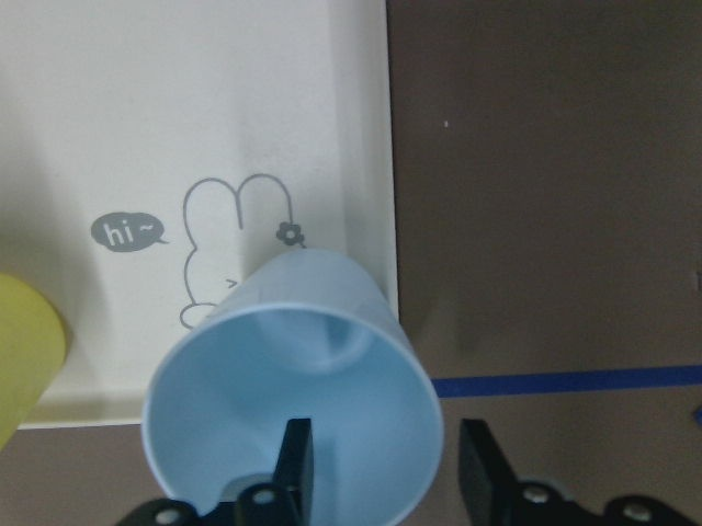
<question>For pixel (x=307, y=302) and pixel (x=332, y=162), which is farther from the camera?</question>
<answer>Pixel (x=332, y=162).</answer>
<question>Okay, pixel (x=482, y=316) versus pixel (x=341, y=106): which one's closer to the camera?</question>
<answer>Pixel (x=341, y=106).</answer>
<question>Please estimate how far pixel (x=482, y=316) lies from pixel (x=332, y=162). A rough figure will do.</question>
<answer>9 cm.</answer>
